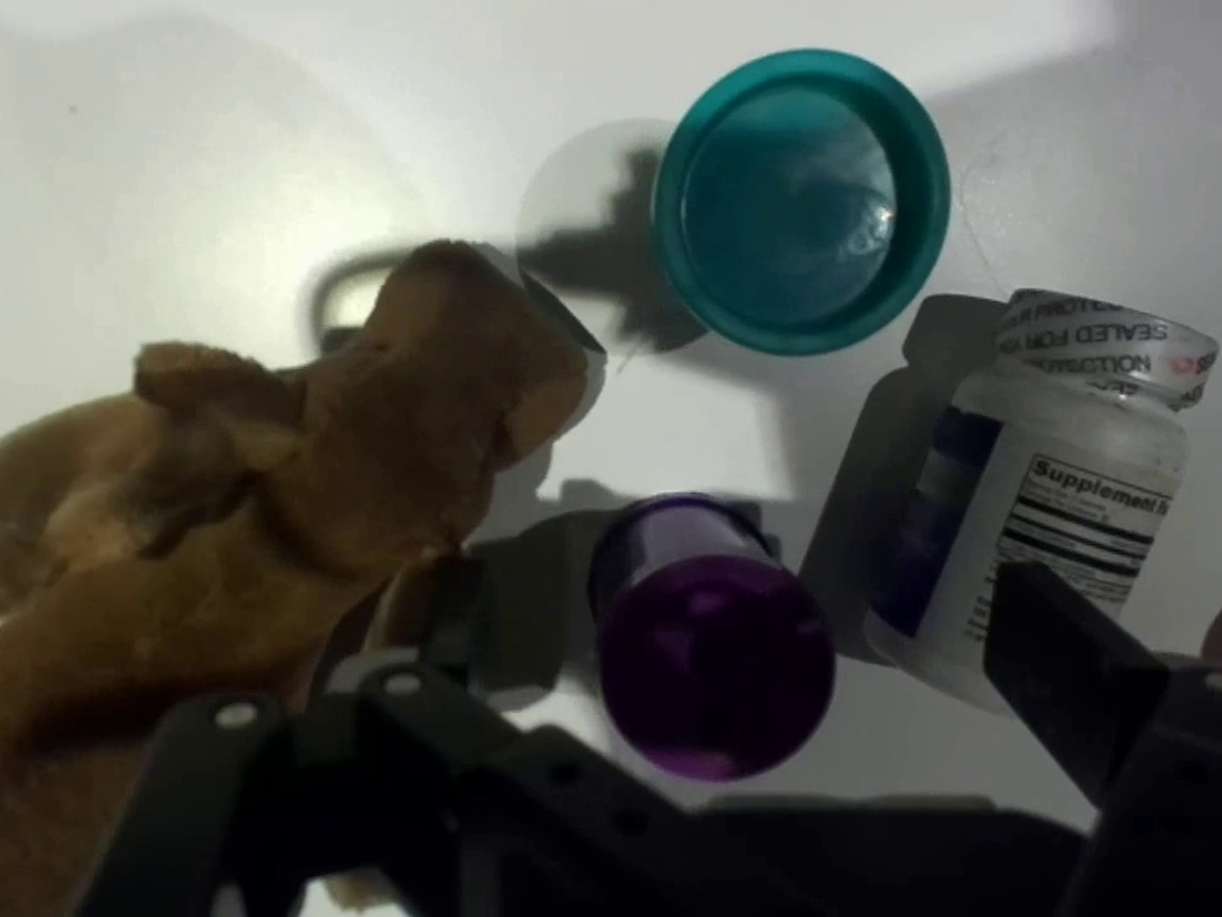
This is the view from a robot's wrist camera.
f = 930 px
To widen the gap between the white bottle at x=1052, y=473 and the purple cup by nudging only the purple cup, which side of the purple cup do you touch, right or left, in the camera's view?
Right.
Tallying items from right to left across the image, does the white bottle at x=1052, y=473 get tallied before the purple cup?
Yes.
